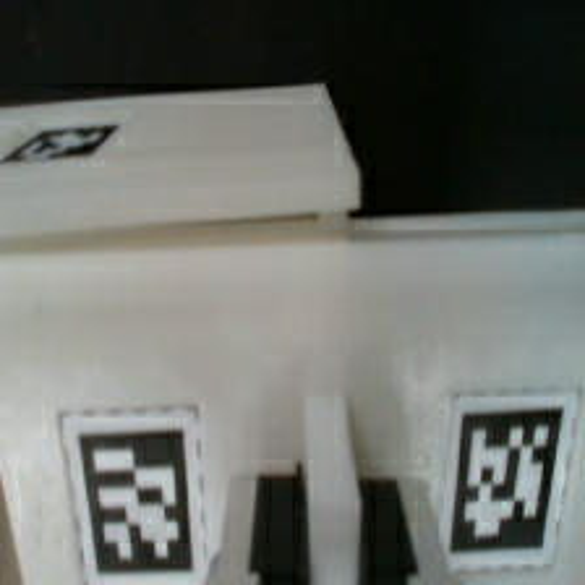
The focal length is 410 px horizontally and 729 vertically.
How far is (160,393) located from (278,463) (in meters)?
0.02

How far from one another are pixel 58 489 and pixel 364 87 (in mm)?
95

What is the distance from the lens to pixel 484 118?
12.4cm

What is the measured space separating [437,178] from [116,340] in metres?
0.10

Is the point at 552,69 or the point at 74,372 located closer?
the point at 74,372

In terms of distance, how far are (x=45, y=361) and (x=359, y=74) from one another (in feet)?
0.29

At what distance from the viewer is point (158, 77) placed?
11.9 cm

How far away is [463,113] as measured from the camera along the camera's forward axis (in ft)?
0.41

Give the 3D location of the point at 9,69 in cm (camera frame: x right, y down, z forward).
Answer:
(-8.2, -3.5, 11.7)

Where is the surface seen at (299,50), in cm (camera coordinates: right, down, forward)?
(0.1, -3.8, 11.9)

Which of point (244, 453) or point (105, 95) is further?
point (105, 95)

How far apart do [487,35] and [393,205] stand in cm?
3.7

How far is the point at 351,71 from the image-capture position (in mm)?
120

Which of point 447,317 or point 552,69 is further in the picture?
point 552,69

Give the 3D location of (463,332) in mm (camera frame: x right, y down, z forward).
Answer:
(30, 5, 75)

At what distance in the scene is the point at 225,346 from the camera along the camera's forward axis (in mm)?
73

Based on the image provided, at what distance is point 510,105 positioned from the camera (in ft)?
0.41

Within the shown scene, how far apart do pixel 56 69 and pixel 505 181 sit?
0.442ft

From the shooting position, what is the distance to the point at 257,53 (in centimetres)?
11.8

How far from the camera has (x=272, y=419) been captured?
7.7cm

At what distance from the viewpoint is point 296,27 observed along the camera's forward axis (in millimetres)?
117
